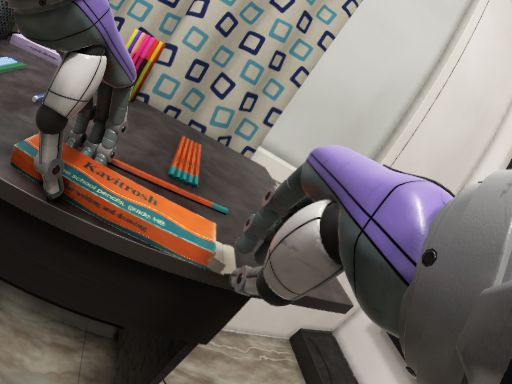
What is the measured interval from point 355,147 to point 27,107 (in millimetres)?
871

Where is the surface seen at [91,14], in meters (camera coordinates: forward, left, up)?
(0.101, 0.088, 0.095)

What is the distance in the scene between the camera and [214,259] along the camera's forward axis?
0.206 metres

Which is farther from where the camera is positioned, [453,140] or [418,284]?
[453,140]

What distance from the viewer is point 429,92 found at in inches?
29.70

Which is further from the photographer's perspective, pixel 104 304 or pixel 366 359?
pixel 366 359

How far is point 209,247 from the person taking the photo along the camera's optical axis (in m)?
0.206

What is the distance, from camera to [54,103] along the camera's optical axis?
117mm

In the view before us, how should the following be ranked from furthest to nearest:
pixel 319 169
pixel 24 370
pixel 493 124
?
1. pixel 493 124
2. pixel 24 370
3. pixel 319 169

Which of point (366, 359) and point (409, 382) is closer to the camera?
point (409, 382)

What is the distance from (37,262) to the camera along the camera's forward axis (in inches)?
7.54

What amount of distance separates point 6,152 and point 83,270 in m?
0.130

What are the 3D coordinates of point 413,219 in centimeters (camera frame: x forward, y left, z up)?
(5.8, -3.9, -0.7)

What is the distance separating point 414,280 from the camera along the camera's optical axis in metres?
0.051

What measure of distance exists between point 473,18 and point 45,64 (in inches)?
53.61

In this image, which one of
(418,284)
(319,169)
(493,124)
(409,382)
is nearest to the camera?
(418,284)

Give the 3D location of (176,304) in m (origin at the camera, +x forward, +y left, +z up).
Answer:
(0.255, 0.084, -0.119)

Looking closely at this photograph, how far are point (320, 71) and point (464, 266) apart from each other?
30.14 inches

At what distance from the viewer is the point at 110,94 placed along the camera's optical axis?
0.193 m

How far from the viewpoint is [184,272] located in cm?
20.9

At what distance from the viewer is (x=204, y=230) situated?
0.223 metres

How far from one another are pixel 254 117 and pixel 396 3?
2.034ft
